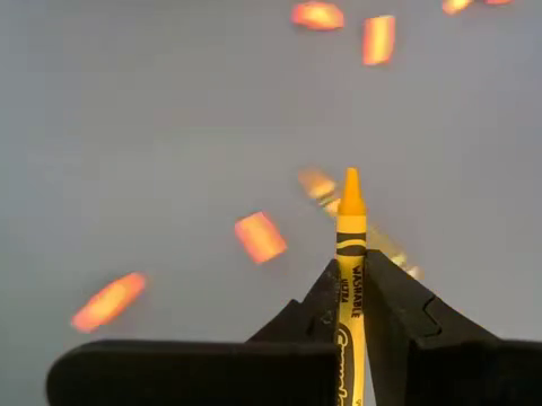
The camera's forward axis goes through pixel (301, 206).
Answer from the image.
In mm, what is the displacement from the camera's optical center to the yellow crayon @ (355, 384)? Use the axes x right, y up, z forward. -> (14, -45, 93)
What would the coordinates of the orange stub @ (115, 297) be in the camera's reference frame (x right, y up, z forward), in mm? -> (-89, -44, 175)
